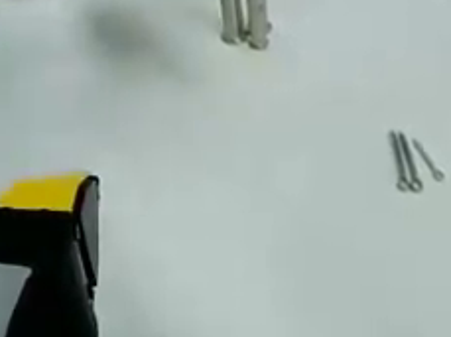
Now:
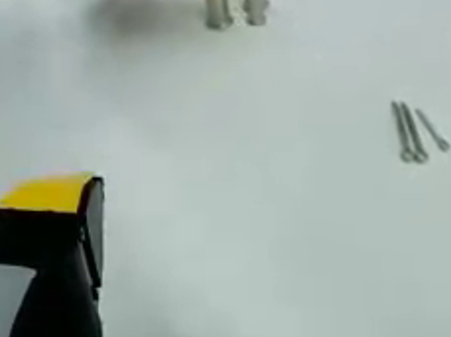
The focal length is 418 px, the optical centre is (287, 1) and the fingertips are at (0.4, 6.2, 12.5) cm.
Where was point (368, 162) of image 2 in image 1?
[365, 189]
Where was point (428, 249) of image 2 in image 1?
[421, 273]
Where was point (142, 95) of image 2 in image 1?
[142, 110]
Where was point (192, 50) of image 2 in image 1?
[193, 68]
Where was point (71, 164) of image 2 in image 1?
[69, 165]
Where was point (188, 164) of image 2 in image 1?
[186, 180]
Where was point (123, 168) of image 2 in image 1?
[120, 178]
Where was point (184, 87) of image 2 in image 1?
[185, 105]
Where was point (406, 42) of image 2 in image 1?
[405, 71]
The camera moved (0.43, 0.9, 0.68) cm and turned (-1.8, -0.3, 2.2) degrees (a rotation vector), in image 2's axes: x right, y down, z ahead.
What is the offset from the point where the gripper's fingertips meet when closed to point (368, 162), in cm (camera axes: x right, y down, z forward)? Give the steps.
Same point in image 1: (365, 189)
Lens distortion: too large to triangulate
Depth by eye ≈ 23.5 cm
Right of the camera ≈ 4.9 cm
Down from the camera ≈ 9.7 cm
Offset = (right, down, depth) - fingertips = (4.9, 9.7, 23.5) - (0.4, 6.2, 12.5) = (4.5, 3.5, 11.0) cm
Between the fingers? no
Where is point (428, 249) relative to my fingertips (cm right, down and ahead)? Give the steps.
Same point in image 1: (421, 273)
Lens distortion: too large to triangulate
Depth by eye ≈ 17.7 cm
Right of the camera ≈ 7.2 cm
Down from the camera ≈ 12.6 cm
Offset = (right, down, depth) - fingertips = (7.2, 12.6, 17.7) - (0.4, 6.2, 12.5) = (6.8, 6.4, 5.2) cm
Between the fingers? no
